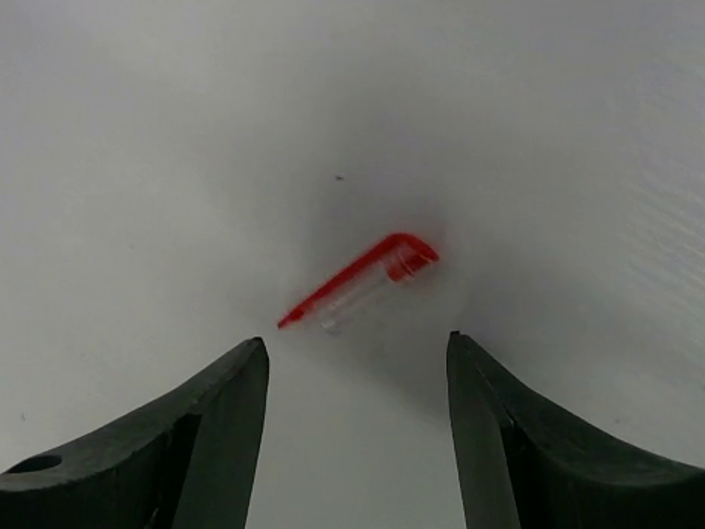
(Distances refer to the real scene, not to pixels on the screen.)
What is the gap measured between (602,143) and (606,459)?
0.264 ft

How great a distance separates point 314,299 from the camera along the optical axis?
16.6 centimetres

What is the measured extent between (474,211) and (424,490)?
7.8cm

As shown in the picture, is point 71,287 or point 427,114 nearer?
point 427,114

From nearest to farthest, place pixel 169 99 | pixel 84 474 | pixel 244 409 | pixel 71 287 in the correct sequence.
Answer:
pixel 84 474 → pixel 244 409 → pixel 169 99 → pixel 71 287

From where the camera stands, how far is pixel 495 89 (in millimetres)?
137

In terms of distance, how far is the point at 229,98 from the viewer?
16.6 cm

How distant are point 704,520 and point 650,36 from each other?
0.115 metres

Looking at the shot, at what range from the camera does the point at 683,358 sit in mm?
130

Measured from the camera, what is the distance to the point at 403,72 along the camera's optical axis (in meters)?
0.145

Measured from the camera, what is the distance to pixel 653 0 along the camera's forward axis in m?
0.121

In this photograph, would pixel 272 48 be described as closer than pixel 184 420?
No

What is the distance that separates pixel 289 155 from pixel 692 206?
0.325ft

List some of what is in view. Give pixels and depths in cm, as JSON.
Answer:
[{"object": "small red cap", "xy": [367, 274], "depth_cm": 15.8}]

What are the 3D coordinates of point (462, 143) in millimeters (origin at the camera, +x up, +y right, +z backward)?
(29, 26, -142)

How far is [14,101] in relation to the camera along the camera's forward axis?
0.654ft

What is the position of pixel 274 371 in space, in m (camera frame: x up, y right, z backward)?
(-0.032, -0.023, -0.176)

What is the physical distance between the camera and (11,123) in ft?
0.662
